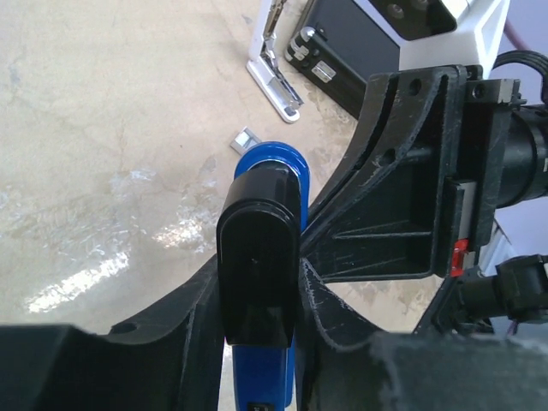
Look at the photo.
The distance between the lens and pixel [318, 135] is fifty centimetres.
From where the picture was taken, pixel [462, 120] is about sixteen centimetres away.
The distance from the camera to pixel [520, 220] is seventy-two centimetres.
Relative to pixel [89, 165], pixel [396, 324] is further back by sixteen centimetres.
